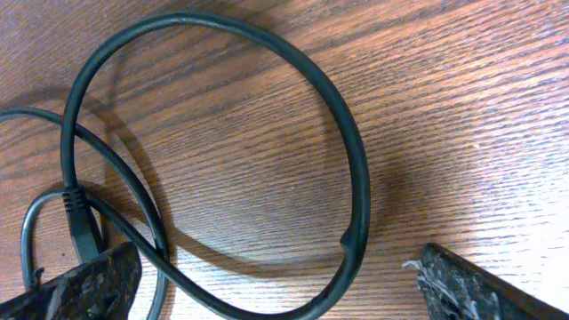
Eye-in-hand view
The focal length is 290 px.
is there a plug here
(Y/N)
Answer: Y
how far away is the spot at pixel <324, 237> from the camera in this shot
Answer: 11.1 cm
